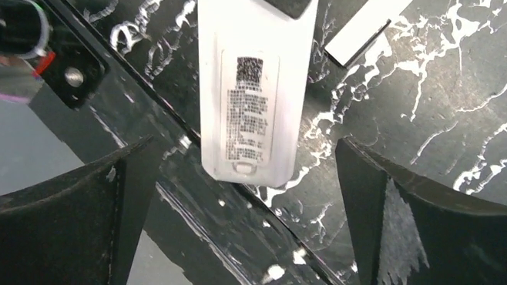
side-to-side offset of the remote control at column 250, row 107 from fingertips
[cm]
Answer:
0.2 to the right
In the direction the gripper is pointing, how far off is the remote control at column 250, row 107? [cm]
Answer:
1.0
